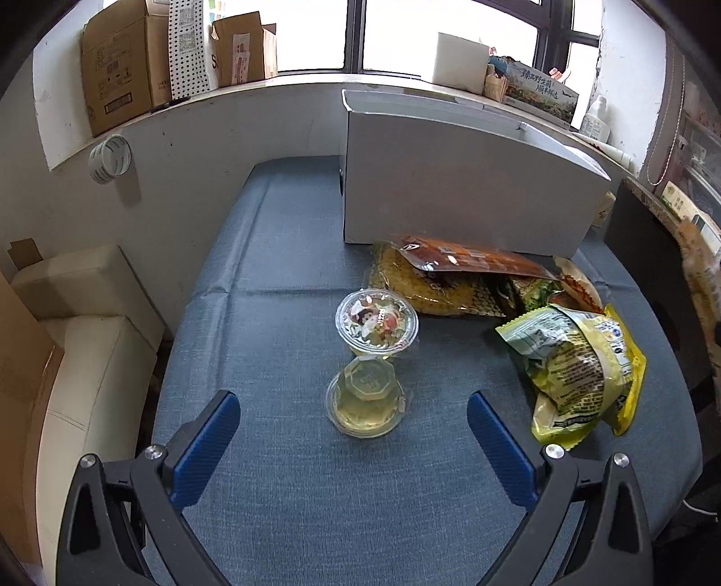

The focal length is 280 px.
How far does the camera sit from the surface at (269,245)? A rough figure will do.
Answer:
241 mm.
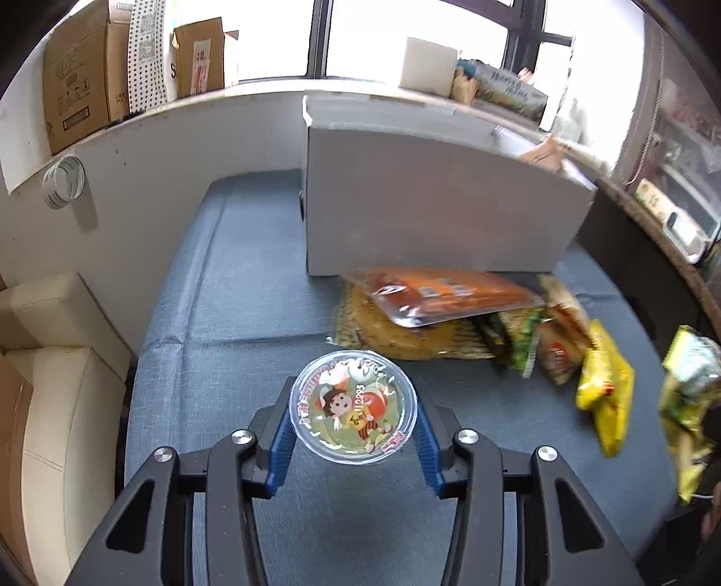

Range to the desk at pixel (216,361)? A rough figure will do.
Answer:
162 mm.
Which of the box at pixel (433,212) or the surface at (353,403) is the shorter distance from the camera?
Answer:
The surface at (353,403).
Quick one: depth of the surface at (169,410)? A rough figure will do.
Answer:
134 mm.
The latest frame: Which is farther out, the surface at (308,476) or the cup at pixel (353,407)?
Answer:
The surface at (308,476).
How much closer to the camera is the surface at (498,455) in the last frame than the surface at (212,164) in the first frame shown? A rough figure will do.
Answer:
311 mm.
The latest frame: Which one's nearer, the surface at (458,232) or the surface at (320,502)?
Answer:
The surface at (320,502).
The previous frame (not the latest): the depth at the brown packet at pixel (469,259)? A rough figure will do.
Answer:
157 mm.
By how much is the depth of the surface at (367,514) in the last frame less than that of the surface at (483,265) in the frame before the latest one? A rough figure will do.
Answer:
46 mm.
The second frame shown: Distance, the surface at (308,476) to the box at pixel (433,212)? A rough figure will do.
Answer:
190 mm.
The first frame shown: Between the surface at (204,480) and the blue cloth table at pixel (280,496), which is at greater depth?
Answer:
The blue cloth table at pixel (280,496).
